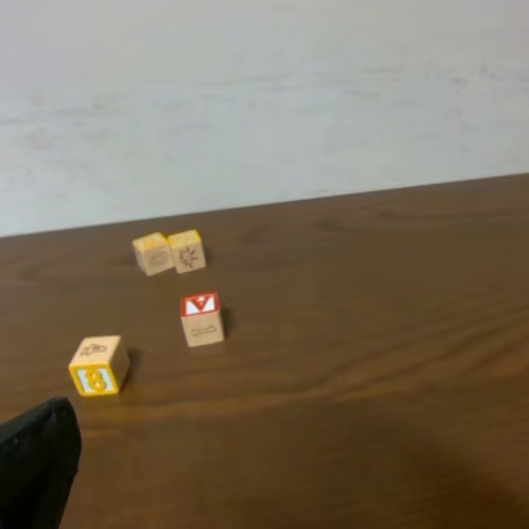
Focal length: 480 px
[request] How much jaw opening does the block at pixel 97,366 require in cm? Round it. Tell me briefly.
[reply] The width of the block at pixel 97,366 is 4 cm.
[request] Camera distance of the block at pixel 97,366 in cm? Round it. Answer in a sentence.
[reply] The distance from the camera to the block at pixel 97,366 comes out to 33 cm.
